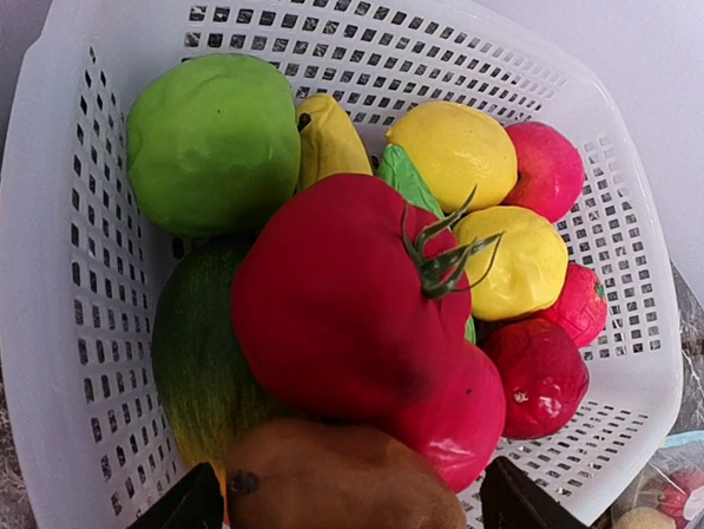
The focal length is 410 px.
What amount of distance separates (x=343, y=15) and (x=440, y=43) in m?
0.057

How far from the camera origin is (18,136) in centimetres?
7.4

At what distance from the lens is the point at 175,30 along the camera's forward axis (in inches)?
5.09

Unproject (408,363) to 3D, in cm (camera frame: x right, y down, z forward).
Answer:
(1.5, 2.6, 10.3)

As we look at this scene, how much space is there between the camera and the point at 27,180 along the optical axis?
0.077 m

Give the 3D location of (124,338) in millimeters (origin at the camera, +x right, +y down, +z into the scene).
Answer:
(-79, 25, 123)

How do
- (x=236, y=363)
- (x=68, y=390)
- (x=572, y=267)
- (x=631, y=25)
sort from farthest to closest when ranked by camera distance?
(x=631, y=25)
(x=572, y=267)
(x=236, y=363)
(x=68, y=390)

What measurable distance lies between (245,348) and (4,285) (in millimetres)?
66

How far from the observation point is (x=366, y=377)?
0.332ft

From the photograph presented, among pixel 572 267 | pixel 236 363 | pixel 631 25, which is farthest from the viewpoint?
pixel 631 25

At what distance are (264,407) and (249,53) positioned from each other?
0.482 ft

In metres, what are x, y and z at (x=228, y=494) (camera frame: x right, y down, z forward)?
(-0.032, 0.059, 0.089)

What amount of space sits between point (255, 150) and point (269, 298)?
0.194ft

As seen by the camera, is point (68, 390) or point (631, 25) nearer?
point (68, 390)

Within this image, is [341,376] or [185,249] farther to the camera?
[185,249]

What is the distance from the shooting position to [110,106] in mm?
122

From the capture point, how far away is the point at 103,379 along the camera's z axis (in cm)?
9.9

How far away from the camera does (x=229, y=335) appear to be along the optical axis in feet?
0.425

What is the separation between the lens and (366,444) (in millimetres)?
101

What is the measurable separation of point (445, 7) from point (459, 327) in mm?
153

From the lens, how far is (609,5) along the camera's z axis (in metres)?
0.285

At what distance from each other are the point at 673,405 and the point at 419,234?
249 mm
